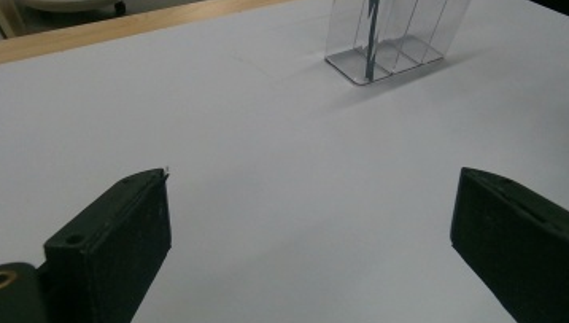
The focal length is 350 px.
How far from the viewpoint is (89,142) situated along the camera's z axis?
25.9 centimetres

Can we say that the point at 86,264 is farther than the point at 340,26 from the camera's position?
No

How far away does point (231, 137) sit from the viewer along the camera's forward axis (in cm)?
27.3

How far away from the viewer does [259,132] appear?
279mm

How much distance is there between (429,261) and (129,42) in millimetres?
349

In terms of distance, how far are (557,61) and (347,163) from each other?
0.307 metres

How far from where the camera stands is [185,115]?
0.288m

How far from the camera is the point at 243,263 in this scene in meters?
0.200

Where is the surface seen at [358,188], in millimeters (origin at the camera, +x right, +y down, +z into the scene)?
(52, 19, 245)

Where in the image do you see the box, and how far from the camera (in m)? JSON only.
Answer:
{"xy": [396, 29], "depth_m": 0.302}

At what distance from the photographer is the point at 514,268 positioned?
7.5 cm

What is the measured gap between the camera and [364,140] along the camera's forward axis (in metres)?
0.280

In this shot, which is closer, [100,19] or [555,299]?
[555,299]

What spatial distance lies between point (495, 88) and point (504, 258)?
0.324 m

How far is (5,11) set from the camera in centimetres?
114.7

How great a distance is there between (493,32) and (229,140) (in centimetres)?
36.9

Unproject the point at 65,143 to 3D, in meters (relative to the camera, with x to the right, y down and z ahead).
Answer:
(-0.166, -0.013, 0.257)
